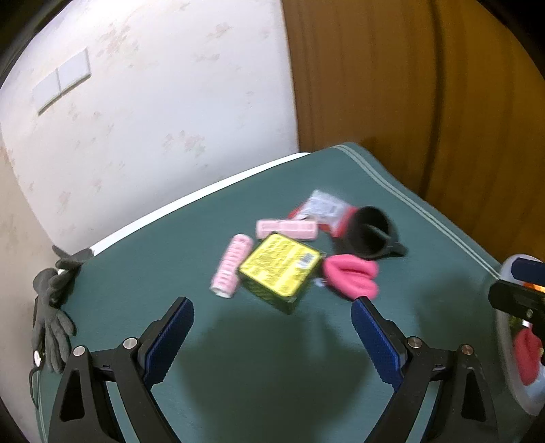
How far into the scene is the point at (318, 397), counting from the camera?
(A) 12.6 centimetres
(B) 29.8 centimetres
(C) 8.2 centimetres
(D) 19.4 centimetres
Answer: A
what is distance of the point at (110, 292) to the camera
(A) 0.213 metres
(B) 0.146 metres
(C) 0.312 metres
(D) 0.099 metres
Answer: A
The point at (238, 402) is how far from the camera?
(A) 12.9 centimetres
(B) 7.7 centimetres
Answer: A
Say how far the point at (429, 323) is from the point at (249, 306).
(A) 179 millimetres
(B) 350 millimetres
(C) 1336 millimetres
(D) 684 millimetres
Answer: A
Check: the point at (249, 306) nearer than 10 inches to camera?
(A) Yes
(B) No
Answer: A
